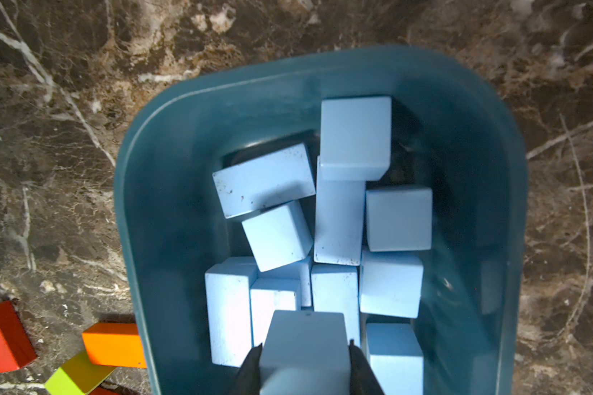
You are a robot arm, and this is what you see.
### Would the blue block located at (x=398, y=207) be narrow enough for fingers opened to 0.6 in? Answer yes or no.
No

### Where the blue block located at (x=398, y=207) is the reference, is the dark teal tray located at (x=226, y=111) right or left of it in the photo?
Left

### To get the dark teal tray located at (x=226, y=111) onto the blue block located at (x=398, y=207), is the required image direction down or up?
Down

